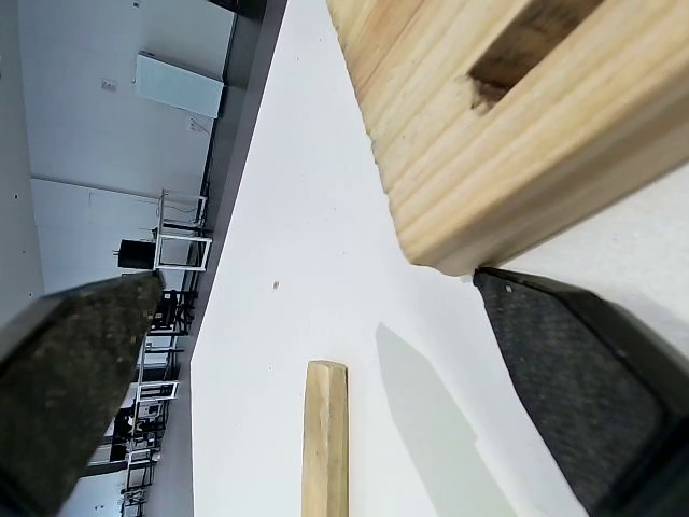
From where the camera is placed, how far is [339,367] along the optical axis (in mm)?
153

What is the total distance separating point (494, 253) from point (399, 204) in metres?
0.028

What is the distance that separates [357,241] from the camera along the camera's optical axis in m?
0.164

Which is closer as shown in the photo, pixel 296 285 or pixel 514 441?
pixel 514 441

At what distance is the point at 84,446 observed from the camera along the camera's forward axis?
63mm

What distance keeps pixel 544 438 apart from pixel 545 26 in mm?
82

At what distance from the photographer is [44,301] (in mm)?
62

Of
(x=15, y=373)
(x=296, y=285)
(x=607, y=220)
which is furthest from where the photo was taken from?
(x=296, y=285)

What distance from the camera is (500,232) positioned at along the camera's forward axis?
0.076 m

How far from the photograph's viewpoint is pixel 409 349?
12.1 centimetres

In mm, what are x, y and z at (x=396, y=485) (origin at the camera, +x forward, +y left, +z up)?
(117, -20, -77)

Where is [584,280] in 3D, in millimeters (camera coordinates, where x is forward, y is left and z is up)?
(74, -55, -2)

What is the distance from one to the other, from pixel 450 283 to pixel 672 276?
5.3 cm

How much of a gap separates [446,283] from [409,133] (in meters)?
0.049

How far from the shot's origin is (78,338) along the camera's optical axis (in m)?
0.062

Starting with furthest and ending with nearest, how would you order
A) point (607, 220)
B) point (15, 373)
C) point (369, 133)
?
point (369, 133) > point (607, 220) > point (15, 373)

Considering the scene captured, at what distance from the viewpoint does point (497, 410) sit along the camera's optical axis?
0.087m

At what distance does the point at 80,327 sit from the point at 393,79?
10.2cm

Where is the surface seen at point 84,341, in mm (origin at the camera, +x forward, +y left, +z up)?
(64, 50, -14)

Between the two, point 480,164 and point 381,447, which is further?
point 381,447

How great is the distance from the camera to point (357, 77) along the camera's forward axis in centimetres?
11.7

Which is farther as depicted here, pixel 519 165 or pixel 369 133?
pixel 369 133

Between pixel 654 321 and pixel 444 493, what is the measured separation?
0.074m
